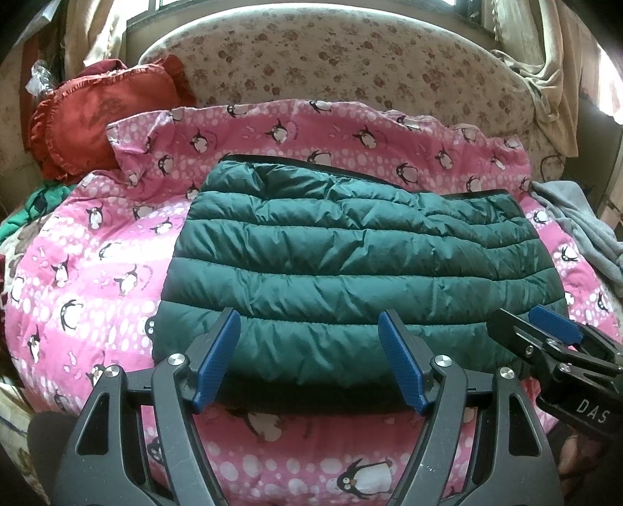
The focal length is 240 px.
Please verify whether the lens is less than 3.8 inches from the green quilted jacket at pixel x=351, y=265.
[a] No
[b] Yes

a

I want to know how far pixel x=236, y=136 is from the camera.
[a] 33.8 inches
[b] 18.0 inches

b

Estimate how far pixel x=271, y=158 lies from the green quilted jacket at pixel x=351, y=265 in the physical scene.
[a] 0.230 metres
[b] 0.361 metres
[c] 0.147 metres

c

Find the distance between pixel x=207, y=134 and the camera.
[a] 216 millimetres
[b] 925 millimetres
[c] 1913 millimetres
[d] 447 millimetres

d

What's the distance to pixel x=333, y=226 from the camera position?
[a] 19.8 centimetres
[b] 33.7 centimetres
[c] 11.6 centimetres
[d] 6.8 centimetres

a

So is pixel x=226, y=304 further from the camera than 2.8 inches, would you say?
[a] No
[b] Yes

b

